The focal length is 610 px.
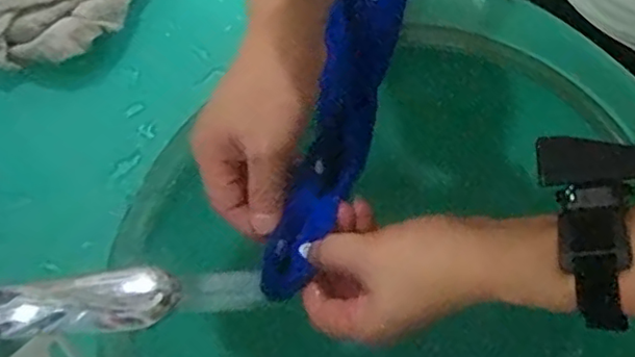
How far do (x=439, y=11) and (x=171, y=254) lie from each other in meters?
0.281

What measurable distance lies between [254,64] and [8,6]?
0.772 ft

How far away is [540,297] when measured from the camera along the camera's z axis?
313mm

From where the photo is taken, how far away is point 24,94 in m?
0.529

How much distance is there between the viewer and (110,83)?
0.519m

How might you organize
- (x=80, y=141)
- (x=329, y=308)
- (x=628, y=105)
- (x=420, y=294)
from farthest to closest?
1. (x=80, y=141)
2. (x=628, y=105)
3. (x=329, y=308)
4. (x=420, y=294)

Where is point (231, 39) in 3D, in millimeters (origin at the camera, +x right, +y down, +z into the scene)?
(-66, -115, 512)

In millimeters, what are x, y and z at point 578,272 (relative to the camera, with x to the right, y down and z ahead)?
(135, 49, 301)

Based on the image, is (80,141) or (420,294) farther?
(80,141)

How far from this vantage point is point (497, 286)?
12.77 inches

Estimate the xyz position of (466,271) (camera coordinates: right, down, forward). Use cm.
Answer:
(8.3, 5.1, 33.1)

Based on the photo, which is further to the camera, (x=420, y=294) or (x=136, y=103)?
(x=136, y=103)

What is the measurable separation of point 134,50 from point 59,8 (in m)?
0.059

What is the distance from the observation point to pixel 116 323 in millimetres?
344

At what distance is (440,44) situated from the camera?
0.495 meters

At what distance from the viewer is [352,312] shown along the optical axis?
37.9cm

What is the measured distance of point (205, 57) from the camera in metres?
0.511

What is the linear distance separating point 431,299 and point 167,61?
29.6cm

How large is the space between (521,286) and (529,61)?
239 millimetres

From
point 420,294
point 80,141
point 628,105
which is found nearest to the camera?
point 420,294

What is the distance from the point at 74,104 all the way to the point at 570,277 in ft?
1.306

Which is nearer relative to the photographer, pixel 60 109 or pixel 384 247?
pixel 384 247

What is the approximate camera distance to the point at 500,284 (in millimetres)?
324
